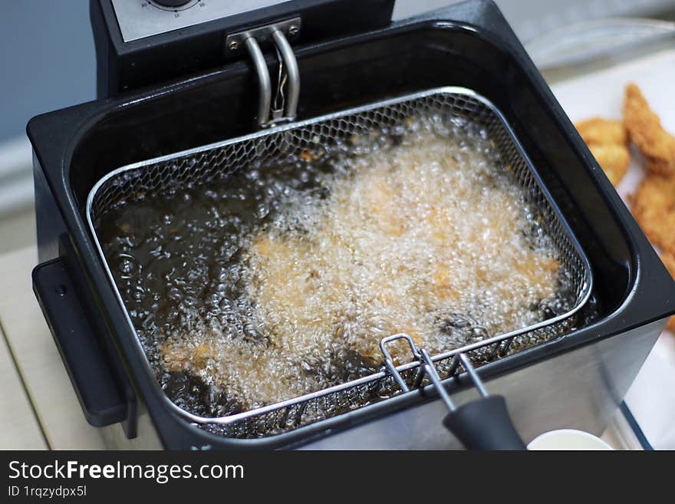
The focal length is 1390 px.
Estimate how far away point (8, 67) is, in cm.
76.4
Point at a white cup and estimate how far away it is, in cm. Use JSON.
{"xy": [567, 441], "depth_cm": 67.3}
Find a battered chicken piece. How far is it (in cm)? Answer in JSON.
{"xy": [607, 146], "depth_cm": 80.4}
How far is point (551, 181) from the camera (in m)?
0.70
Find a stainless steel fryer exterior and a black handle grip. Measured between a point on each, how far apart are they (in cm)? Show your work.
Stainless steel fryer exterior: at (523, 389), depth: about 64.2 cm
Black handle grip: at (78, 346), depth: about 64.0 cm
Difference across the image: about 20.6 cm
Depth difference = 64.2 - 64.0 = 0.2 cm
Total distance = sqrt(difference across the image^2 + depth difference^2) = sqrt(20.6^2 + 0.2^2) = 20.6 cm
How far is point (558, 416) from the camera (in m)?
0.69
